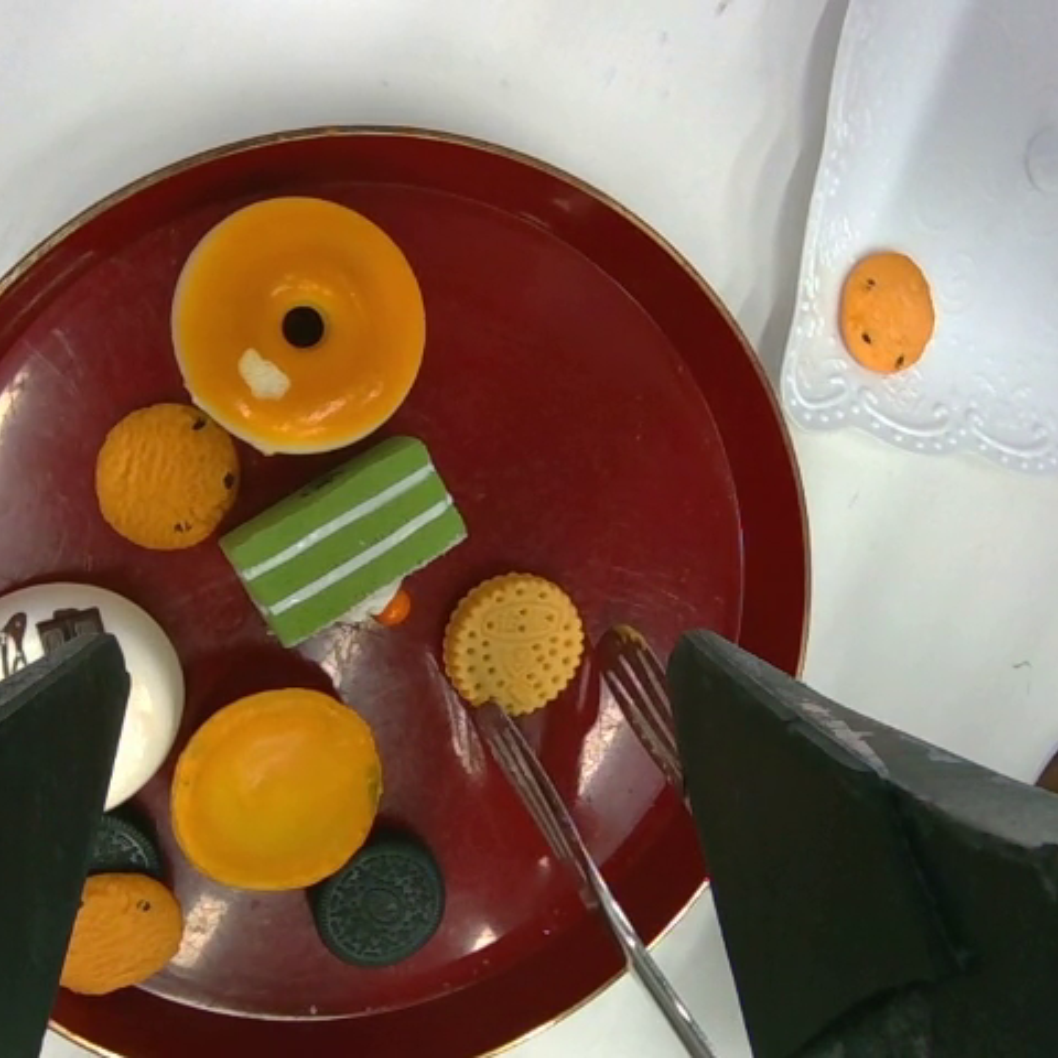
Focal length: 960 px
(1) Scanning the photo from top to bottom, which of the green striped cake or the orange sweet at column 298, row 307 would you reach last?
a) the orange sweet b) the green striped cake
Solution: b) the green striped cake
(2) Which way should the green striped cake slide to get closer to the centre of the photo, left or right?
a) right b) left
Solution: a) right
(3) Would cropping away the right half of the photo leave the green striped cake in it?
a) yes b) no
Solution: a) yes
